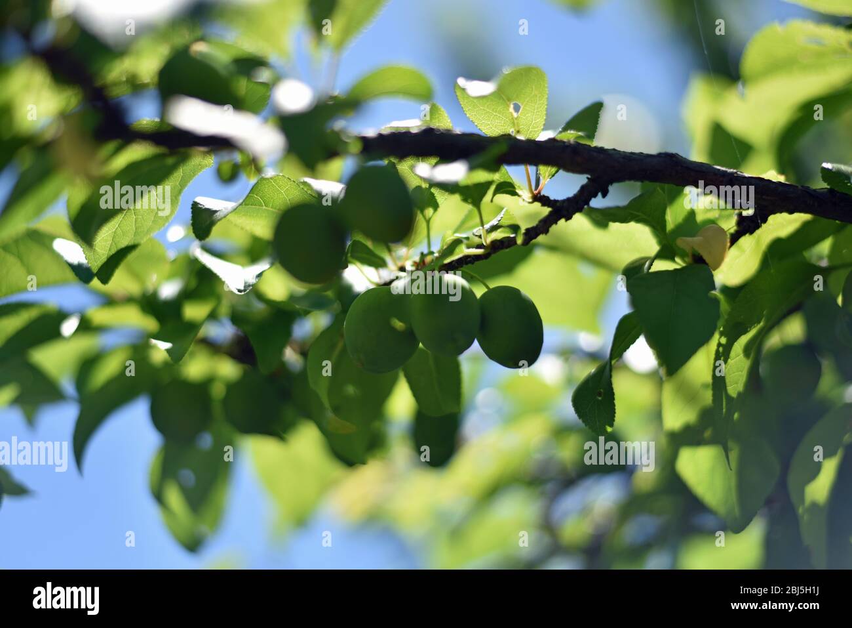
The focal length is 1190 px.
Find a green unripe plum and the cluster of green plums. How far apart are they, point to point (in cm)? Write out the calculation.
Green unripe plum: pixel (379, 331), depth ~ 39.8 cm
Cluster of green plums: pixel (442, 324), depth ~ 38.4 cm
Difference in the image plane ~ 2.1 cm
Depth difference = 39.8 - 38.4 = 1.4 cm
Straight-line distance = sqrt(difference in the image plane**2 + depth difference**2) = sqrt(2.1**2 + 1.4**2) = 2.5 cm
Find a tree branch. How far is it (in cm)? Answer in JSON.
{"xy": [539, 227], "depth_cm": 39.7}
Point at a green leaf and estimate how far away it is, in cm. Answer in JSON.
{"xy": [755, 327], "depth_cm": 42.4}
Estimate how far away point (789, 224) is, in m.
0.442
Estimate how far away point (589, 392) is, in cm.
41.4
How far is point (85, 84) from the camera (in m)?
0.327
